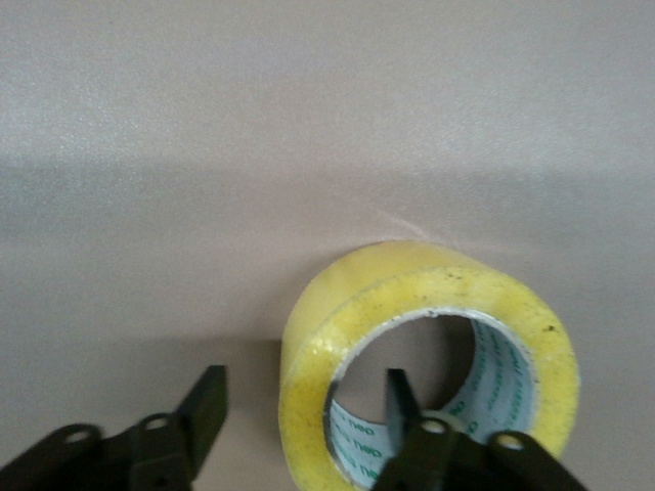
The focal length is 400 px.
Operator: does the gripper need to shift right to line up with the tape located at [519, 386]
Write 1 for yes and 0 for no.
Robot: 1
